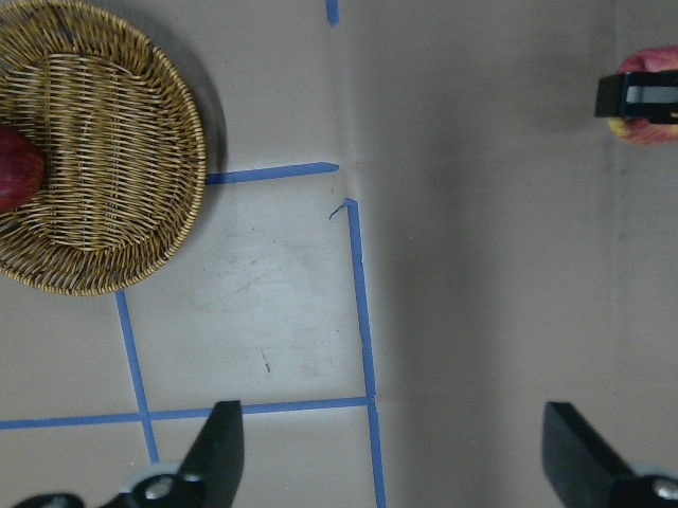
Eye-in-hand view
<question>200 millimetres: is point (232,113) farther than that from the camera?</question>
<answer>Yes.</answer>
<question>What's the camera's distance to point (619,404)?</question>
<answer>491 millimetres.</answer>
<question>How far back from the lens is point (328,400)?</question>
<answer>499 millimetres.</answer>
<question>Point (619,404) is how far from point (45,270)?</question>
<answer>564 millimetres.</answer>
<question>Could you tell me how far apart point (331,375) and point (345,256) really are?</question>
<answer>123 millimetres.</answer>
